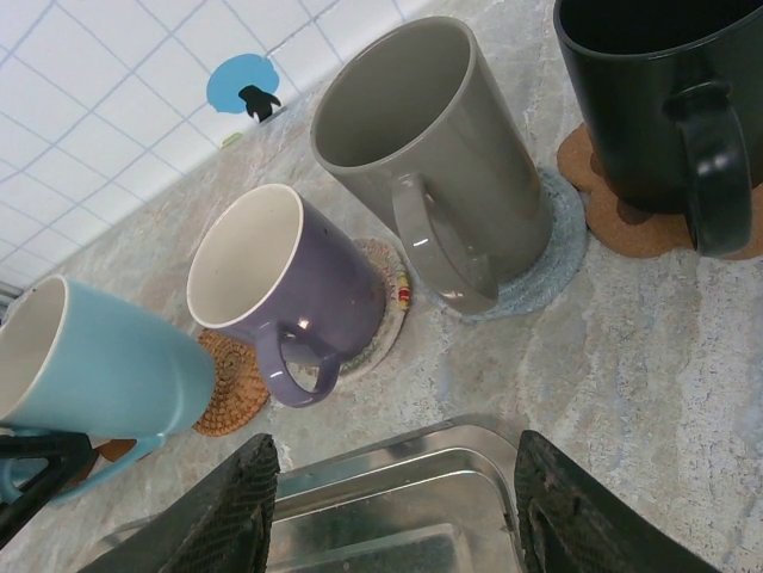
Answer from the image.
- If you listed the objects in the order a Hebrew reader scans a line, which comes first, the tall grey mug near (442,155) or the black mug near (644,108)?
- the black mug
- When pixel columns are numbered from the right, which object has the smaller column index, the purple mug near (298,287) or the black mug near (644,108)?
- the black mug
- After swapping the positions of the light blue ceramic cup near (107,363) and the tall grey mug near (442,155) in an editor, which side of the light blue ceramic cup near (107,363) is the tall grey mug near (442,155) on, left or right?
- left
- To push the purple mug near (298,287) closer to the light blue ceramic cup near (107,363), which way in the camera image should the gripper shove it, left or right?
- left
